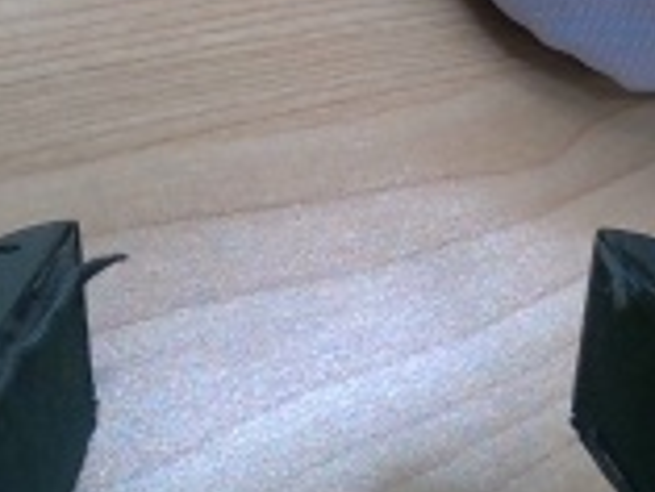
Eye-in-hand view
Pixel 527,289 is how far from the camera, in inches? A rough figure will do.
5 inches
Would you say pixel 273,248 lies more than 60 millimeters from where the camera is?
Yes
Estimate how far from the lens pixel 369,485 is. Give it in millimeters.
110 millimeters
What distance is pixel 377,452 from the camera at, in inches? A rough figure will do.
4 inches
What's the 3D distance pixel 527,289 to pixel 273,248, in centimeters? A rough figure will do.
4 centimeters
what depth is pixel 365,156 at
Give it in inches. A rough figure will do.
6 inches
